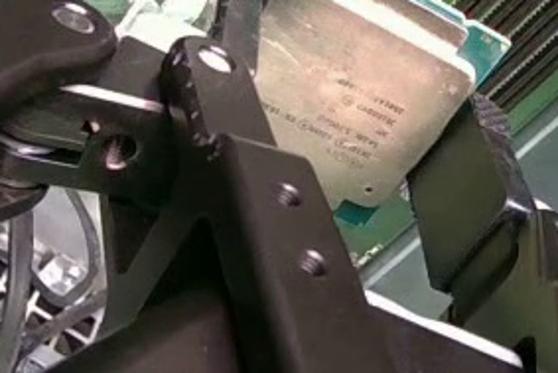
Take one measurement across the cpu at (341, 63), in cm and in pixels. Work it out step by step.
True span ≈ 4.2 cm
Endpoints: (265, 3), (437, 138)
Span in pixels = √((437 - 265)² + (138 - 3)²) = 219 px
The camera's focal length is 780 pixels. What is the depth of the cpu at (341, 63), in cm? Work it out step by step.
Distance = focal length × true span / span in pixels = 780 × 4.2 / 219 = 15.0 cm
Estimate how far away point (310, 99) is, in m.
0.146
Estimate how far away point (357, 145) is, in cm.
15.2
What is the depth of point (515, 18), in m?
0.232
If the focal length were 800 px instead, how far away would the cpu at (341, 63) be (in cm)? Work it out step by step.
Distance = focal length × true span / span in pixels = 800 × 4.2 / 219 = 15.3 cm
